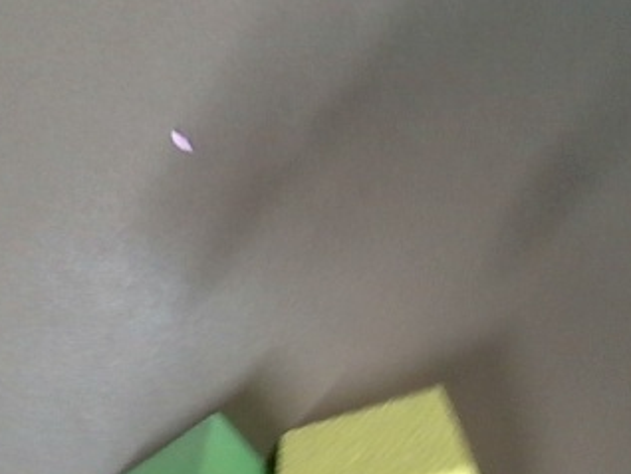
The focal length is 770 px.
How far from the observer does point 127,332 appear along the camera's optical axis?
10.66 inches

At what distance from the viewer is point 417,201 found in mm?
264

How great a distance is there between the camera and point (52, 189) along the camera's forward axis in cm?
26.1

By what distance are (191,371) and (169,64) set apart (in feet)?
0.352

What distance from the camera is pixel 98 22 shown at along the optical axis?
9.89 inches

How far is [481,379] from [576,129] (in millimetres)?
89

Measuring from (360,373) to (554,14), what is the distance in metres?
0.132

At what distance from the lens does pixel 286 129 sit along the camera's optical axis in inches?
10.18

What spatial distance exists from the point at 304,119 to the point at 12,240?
110 mm

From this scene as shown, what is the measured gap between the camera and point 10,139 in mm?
257

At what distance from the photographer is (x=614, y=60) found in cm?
25.6

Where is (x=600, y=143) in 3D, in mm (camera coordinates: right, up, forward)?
(90, 29, 261)

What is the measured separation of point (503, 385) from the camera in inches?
10.88

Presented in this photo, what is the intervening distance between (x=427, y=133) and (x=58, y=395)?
0.161 m

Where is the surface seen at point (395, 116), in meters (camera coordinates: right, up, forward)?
(0.025, 0.039, 0.258)

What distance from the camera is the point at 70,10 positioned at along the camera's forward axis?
0.821 ft

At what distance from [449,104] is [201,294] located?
0.104 metres

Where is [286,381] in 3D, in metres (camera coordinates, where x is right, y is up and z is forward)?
(-0.011, -0.053, 0.276)
